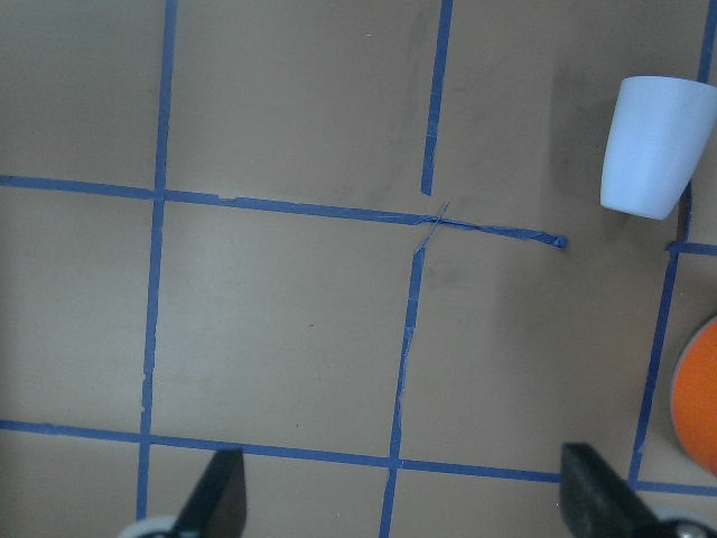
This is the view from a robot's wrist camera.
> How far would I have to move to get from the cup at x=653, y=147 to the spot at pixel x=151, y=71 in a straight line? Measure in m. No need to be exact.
About 0.43 m, straight-line.
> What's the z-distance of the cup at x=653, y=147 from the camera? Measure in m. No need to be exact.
0.41 m from the camera.
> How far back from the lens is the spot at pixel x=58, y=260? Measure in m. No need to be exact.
That's 0.49 m.
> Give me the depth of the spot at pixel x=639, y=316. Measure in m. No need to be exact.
Approximately 0.49 m.
